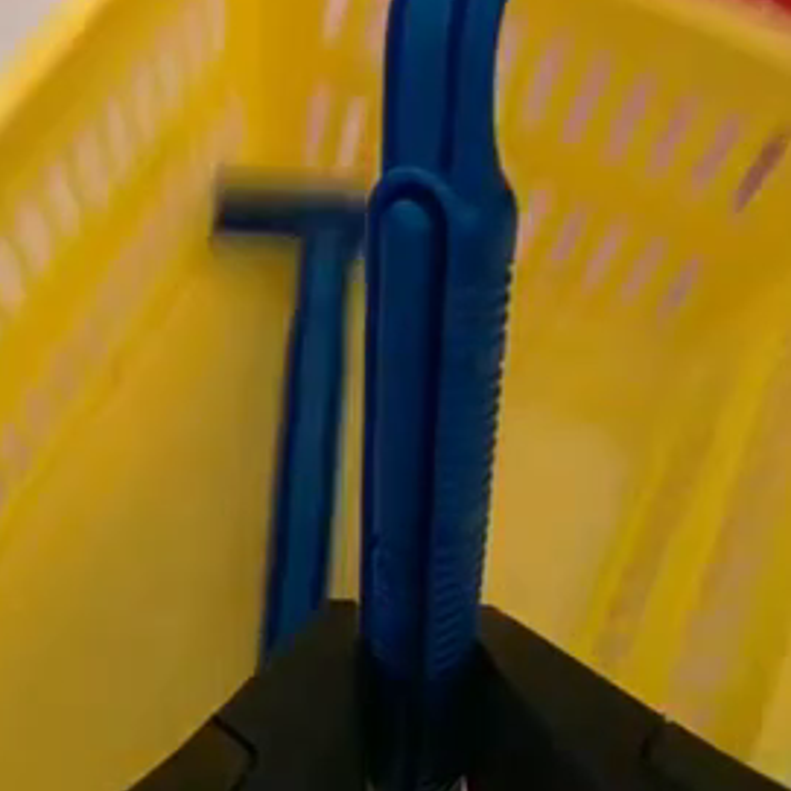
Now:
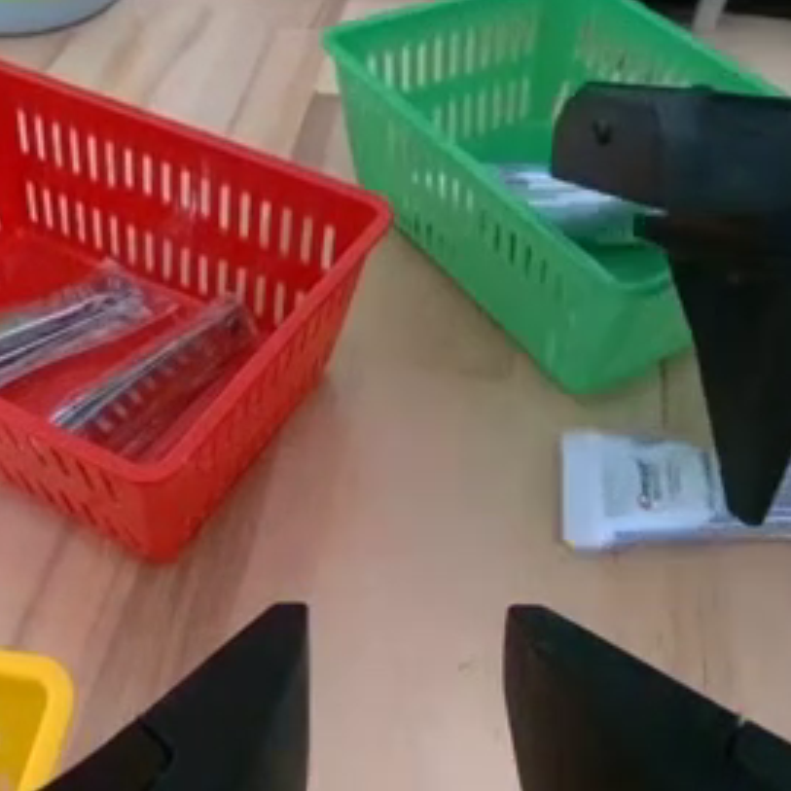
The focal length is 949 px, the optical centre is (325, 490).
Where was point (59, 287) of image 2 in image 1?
out of view
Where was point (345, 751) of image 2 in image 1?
out of view
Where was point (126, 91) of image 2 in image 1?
out of view
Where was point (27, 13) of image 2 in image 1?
out of view
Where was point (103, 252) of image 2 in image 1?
out of view
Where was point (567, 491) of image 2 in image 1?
out of view
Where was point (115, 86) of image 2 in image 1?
out of view
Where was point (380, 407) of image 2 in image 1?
out of view
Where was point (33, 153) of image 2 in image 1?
out of view
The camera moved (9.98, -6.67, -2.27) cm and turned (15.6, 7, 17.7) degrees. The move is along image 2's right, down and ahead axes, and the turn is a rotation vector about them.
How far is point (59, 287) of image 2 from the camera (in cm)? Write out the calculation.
In image 1: out of view, so can't triangulate
Depth by eye ~ 30.9 cm
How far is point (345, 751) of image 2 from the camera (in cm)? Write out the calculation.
In image 1: out of view, so can't triangulate
Depth by eye ~ 22.0 cm
